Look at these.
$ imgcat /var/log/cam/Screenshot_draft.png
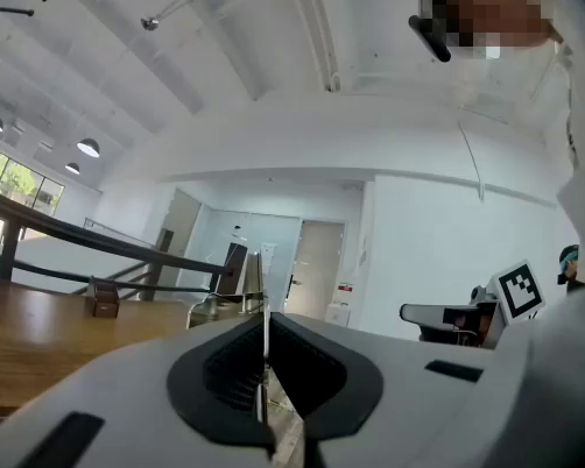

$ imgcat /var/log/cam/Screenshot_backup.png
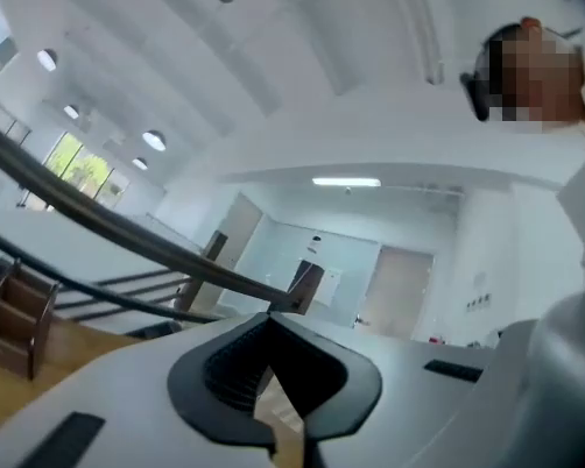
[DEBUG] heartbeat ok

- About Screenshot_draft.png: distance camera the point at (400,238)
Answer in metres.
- about 1.35 m
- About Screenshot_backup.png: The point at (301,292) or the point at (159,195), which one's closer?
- the point at (301,292)
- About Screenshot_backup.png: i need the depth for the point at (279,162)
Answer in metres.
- about 1.96 m
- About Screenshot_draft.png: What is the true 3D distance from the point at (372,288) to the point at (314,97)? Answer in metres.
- about 2.32 m
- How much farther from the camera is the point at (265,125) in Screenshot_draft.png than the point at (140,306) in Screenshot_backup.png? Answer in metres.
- 1.63 m
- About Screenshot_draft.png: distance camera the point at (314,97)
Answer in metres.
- about 1.96 m
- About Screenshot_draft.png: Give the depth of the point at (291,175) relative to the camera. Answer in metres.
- about 1.90 m
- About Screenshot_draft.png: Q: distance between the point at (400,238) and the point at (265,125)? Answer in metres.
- about 2.03 m
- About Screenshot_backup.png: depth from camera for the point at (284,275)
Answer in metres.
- about 3.59 m
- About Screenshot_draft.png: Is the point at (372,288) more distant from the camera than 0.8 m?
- yes
